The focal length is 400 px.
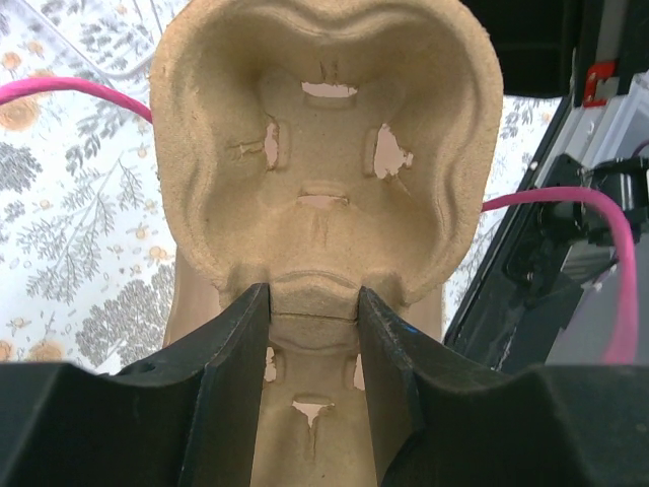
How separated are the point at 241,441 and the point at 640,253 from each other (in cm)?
65.6

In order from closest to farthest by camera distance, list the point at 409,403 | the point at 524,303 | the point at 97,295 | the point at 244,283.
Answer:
the point at 409,403
the point at 244,283
the point at 97,295
the point at 524,303

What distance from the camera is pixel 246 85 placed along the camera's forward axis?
0.460 ft

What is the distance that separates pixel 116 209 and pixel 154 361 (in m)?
0.382

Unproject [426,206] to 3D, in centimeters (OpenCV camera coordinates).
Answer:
(3.7, -1.4, 13.4)

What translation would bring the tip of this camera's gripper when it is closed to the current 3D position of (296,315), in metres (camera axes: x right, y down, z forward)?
(-0.006, 0.006, -0.006)

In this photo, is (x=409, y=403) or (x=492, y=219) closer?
(x=409, y=403)

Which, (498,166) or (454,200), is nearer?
(454,200)

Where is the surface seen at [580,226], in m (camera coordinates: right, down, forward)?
(0.303, -0.023, 0.452)

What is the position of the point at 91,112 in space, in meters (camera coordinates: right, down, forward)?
(-0.240, -0.144, 0.420)

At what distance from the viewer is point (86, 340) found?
1.265ft

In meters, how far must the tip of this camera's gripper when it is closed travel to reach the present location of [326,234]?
0.023

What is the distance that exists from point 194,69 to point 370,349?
94 millimetres

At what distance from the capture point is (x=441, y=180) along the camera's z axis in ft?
0.409

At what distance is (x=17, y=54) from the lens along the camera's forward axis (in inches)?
16.24

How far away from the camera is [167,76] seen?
11.3cm

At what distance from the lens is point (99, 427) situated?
0.130ft

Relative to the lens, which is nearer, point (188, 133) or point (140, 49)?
point (188, 133)

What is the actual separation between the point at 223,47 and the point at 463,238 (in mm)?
96

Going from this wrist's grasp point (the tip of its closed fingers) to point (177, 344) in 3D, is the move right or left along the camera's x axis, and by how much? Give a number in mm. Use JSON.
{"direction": "left", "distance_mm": 29}

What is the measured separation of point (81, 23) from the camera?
0.431 m

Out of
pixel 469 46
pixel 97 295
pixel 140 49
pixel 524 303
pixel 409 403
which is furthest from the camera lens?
pixel 524 303

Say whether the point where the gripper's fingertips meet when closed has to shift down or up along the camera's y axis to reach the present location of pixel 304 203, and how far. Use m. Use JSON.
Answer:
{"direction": "up", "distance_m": 0.036}

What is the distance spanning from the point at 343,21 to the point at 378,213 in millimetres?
71

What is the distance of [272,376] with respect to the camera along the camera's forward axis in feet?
0.544

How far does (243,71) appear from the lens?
0.441 ft

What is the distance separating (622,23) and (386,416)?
144 millimetres
